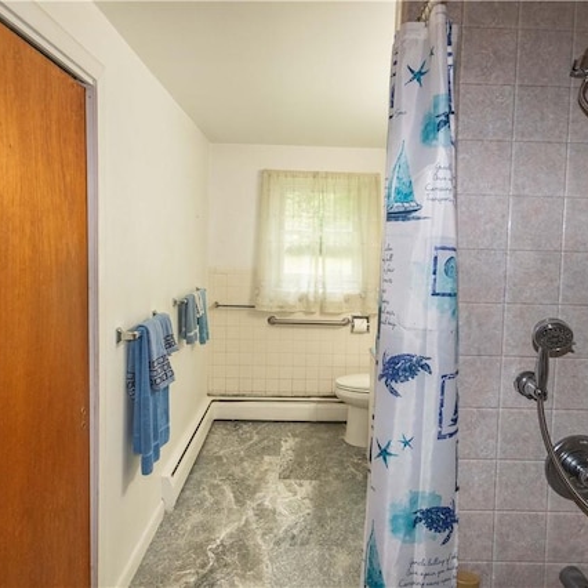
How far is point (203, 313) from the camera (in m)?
2.617
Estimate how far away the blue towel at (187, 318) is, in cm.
237.9
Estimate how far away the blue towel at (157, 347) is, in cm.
167.9
